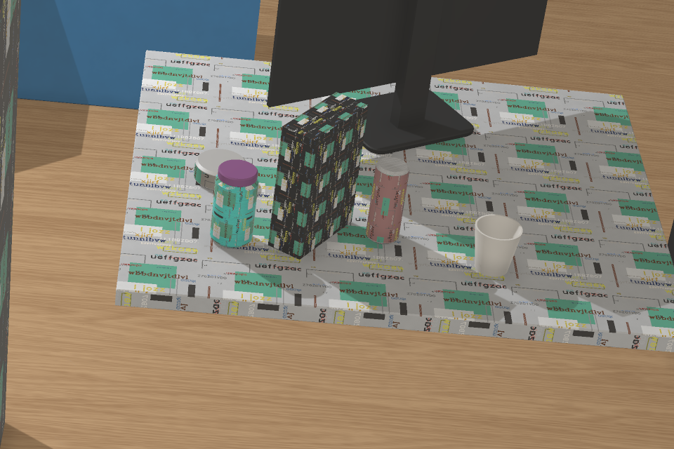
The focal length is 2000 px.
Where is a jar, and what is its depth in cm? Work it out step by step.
Position in the image: (234, 203)
Edge pixels: (230, 247), (238, 160)
Span in the image = √((238 - 230)² + (247 - 160)²) = 87 px
Physical span ≈ 13.6 cm
Depth = focal length · physical span / span in the image = 2000 · 13.6 / 87 = 312.6 cm
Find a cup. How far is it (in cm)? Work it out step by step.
Position in the image: (496, 243)
Edge pixels: (497, 276), (499, 215)
Span in the image = √((499 - 497)² + (276 - 215)²) = 61 px
Physical span ≈ 9.8 cm
Depth = focal length · physical span / span in the image = 2000 · 9.8 / 61 = 321.3 cm
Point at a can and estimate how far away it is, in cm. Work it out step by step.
Position in the image: (387, 200)
Edge pixels: (381, 243), (394, 157)
Span in the image = √((394 - 381)² + (243 - 157)²) = 87 px
Physical span ≈ 14.1 cm
Depth = focal length · physical span / span in the image = 2000 · 14.1 / 87 = 324.1 cm
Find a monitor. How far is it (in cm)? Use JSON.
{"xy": [397, 53], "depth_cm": 340.6}
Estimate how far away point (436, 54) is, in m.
3.46
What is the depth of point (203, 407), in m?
4.20
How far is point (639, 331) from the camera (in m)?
3.04
